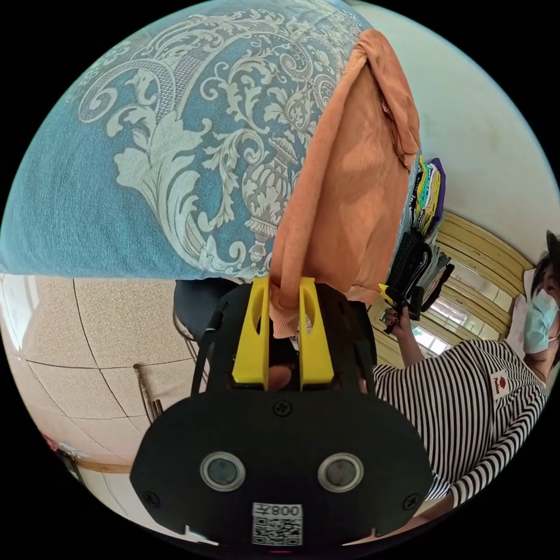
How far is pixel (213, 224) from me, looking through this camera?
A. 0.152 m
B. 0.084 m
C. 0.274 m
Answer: A
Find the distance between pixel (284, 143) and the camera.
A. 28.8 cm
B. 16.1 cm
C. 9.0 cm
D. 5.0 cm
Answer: B
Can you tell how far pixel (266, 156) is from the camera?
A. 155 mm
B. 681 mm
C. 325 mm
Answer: A
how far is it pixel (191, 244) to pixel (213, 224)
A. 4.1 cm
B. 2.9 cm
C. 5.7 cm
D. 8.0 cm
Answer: B
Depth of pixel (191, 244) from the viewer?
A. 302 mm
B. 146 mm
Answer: B
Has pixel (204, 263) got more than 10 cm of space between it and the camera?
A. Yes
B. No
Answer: A
